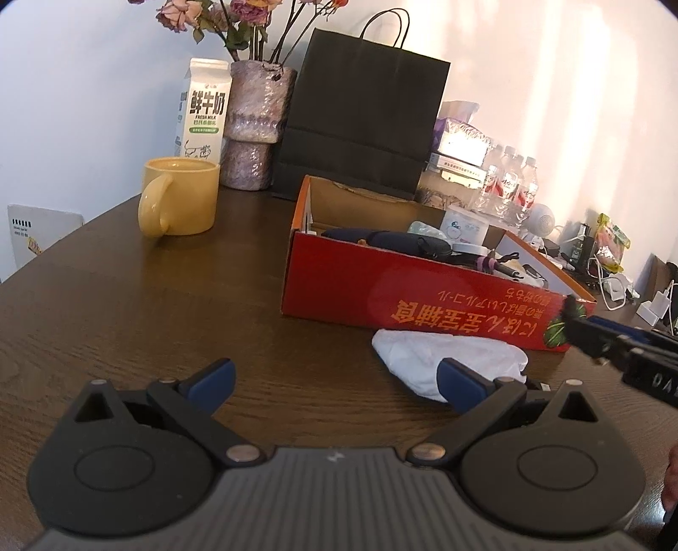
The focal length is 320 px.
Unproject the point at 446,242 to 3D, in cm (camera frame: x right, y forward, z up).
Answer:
(11.9, 32.8, 4.4)

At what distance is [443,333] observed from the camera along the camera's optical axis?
26.4 centimetres

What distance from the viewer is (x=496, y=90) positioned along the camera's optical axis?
0.562 m

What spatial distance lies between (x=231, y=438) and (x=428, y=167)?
0.569m

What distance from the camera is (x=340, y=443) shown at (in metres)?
0.158

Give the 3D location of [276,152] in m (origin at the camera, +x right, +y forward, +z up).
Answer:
(-0.115, 0.565, 0.250)

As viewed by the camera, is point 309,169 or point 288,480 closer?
point 288,480

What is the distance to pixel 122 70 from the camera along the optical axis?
1.625 ft

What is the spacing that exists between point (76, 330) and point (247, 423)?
0.477 ft

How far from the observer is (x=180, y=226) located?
0.328 metres

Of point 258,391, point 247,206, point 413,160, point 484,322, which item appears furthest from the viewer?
point 413,160

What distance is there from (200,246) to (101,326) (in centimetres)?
16.1

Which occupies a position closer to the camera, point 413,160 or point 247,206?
point 247,206

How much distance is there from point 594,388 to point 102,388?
40.1cm

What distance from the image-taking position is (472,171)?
499 mm

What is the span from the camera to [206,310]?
23.3cm

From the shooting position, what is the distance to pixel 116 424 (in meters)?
0.057
